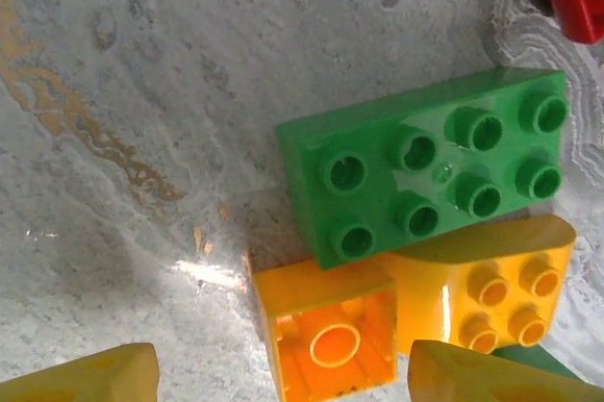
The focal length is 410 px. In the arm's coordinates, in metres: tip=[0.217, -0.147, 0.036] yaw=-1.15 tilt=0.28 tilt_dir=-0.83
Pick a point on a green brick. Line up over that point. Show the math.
Green brick: at (389, 173)
Where the gripper would land: (274, 346)
Gap right in the picture ≈ 0.026 m
Gap up in the picture ≈ 0.041 m
Picture right, in the arm's axes = (cos(yaw), sin(yaw)) = (cos(-1.15), sin(-1.15)) = (0.408, -0.913)
Picture up, in the arm's axes = (-sin(yaw), cos(yaw)) = (0.913, 0.408)
Move = gap right × picture right + gap up × picture up = 0.026 × (0.408, -0.913) + 0.041 × (0.913, 0.408) = (0.048, -0.007) m
Target = tip + move = (0.217, -0.147) + (0.048, -0.007) = (0.265, -0.154) m
Length of the move = √(0.048² + (-0.007)²) = 0.049 m
Lined up before the move (within 0.02 m)? 0.049 ≥ 0.02, so no
